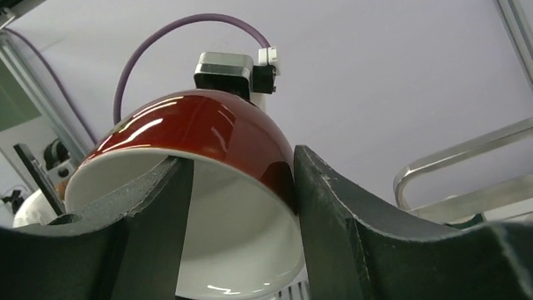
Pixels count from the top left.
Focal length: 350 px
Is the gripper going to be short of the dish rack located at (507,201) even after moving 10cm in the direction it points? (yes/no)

No

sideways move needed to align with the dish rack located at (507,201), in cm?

28.1 to the right

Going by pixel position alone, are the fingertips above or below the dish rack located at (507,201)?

Above

